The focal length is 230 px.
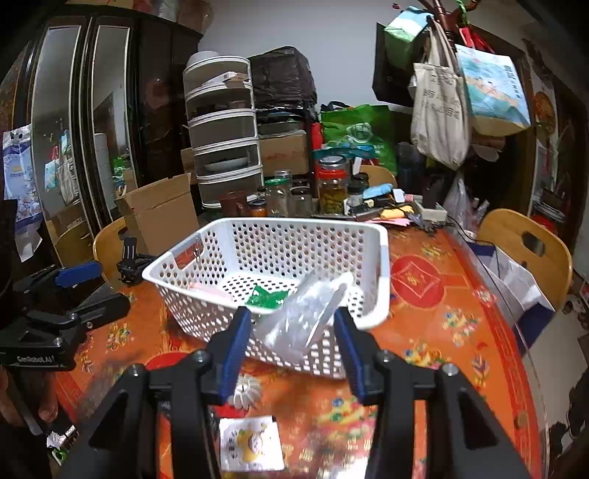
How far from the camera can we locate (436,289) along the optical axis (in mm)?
354

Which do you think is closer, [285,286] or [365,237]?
[365,237]

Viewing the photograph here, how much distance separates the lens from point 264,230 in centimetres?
39.5

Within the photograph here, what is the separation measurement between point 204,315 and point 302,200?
0.466 m

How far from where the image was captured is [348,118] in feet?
3.162

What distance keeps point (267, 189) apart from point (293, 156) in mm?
514

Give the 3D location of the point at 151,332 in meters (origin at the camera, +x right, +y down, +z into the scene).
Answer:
(-0.247, 0.140, 0.326)

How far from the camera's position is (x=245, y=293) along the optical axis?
1.277ft

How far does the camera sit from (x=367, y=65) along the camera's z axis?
3.261ft

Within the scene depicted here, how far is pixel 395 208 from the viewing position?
24.19 inches

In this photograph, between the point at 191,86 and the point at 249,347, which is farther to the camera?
the point at 191,86

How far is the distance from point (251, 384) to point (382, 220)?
52.8 cm

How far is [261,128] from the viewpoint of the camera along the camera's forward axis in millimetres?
968

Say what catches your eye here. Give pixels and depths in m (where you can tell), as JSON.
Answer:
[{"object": "green packet", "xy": [265, 297], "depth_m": 0.362}, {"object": "printed packet", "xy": [251, 444], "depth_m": 0.166}, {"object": "white perforated basket", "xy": [372, 258]}, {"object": "clear plastic bag", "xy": [305, 317]}]

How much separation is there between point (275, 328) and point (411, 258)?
0.424 meters

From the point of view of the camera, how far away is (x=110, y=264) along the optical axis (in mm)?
571

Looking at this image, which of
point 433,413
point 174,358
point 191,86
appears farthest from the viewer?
point 191,86

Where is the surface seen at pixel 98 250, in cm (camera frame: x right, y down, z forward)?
(-61.8, -0.8, 52.5)
